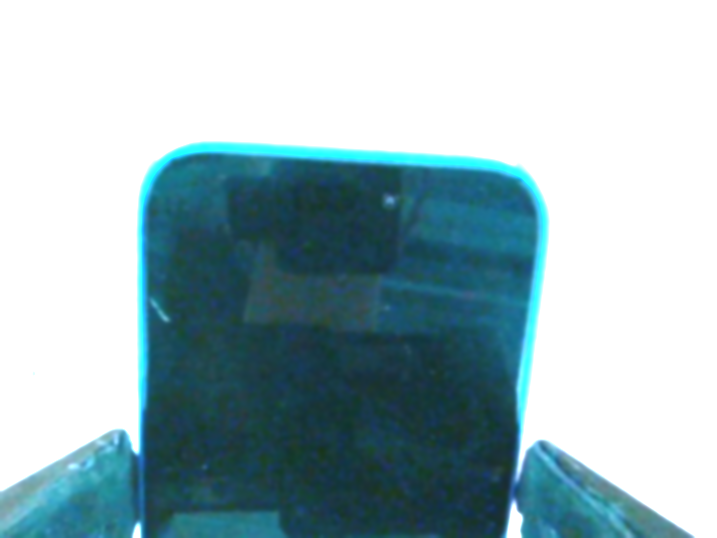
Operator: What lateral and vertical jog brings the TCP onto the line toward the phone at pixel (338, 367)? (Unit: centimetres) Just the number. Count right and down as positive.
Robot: +0.1, -2.0
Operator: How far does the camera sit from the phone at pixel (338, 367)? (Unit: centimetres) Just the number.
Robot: 8.9
